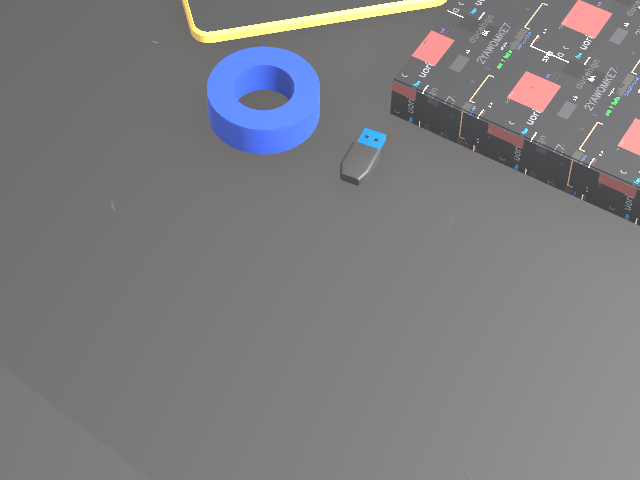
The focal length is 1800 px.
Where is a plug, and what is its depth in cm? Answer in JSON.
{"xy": [362, 157], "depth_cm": 91.3}
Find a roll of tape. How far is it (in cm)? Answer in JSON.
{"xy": [263, 123], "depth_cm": 91.1}
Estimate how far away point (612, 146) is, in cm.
89.7
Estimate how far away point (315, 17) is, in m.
0.975
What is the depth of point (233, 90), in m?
0.933
